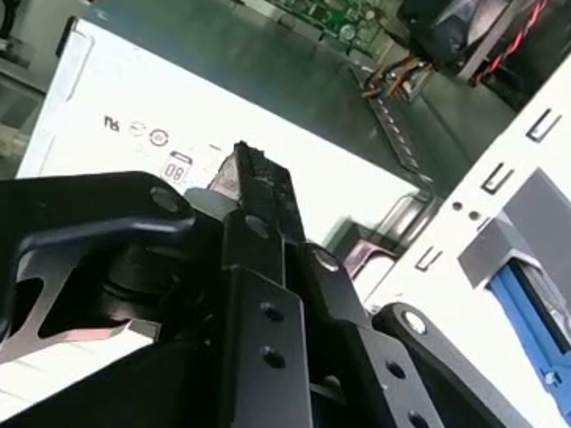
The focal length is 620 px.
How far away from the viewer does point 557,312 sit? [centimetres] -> 36.1 cm
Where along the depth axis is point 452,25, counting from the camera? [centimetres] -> 25.2 cm
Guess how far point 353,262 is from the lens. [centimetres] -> 23.4 cm
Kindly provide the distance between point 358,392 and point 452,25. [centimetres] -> 19.8 cm
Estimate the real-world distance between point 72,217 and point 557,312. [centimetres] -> 32.8 cm
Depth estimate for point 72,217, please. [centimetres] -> 9.4 cm
